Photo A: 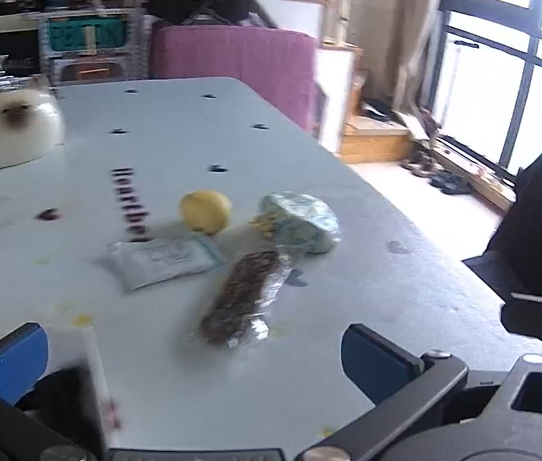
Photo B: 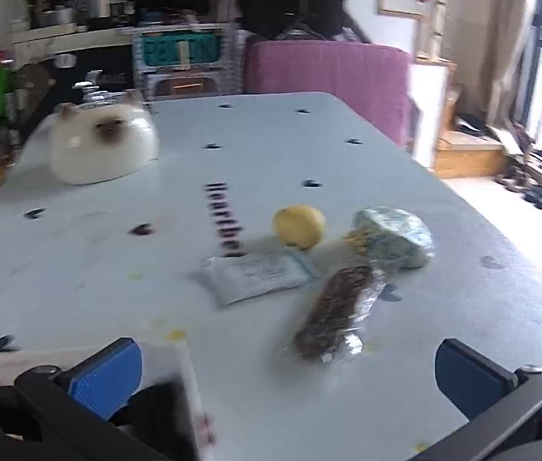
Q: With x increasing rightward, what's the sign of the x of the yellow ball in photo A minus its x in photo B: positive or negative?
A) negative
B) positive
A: A)
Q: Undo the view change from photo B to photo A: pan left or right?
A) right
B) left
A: B)
